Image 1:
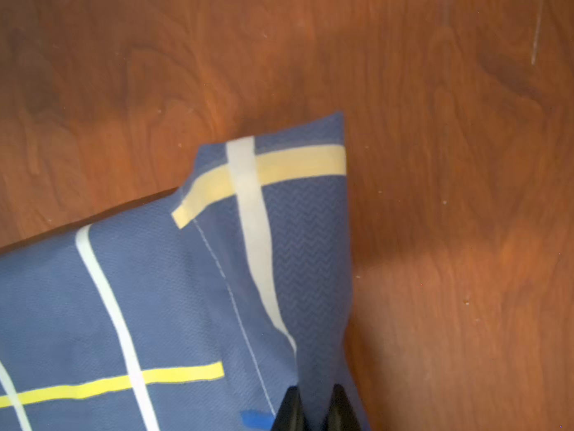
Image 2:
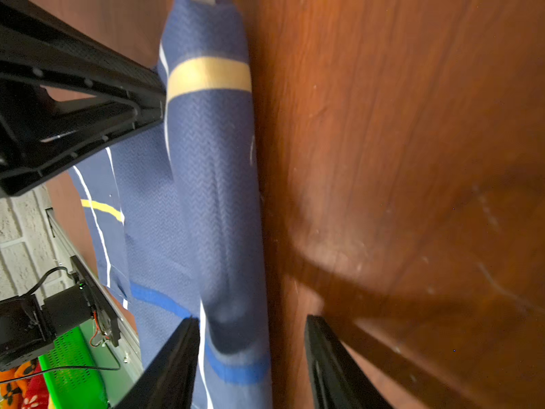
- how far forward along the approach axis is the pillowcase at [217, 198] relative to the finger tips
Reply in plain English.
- Moving straight along its axis, the tool tip reaches the level of the pillowcase at [217, 198] after 0.9 centimetres.
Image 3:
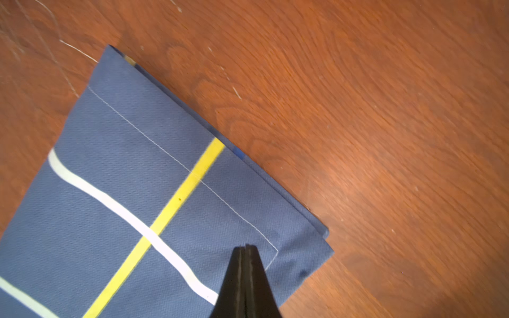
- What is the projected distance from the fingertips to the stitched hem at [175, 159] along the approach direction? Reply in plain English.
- Projected onto the approach axis, the distance from the fingertips to the stitched hem at [175, 159] comes to 6.2 centimetres.
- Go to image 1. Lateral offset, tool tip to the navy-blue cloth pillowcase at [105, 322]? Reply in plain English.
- In the left-right direction, the navy-blue cloth pillowcase at [105, 322] is displaced from the claw by 13.1 centimetres to the left.
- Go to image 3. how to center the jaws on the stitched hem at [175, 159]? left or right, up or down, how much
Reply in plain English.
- Getting the TCP in line with the stitched hem at [175, 159] takes 5.8 centimetres to the left and 2.3 centimetres up.
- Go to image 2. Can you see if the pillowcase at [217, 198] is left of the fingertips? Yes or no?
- Yes.
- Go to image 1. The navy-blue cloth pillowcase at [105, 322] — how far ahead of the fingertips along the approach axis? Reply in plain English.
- The forward offset of the navy-blue cloth pillowcase at [105, 322] from the gripper's fingertips along the gripper's pointing direction is 6.8 centimetres.
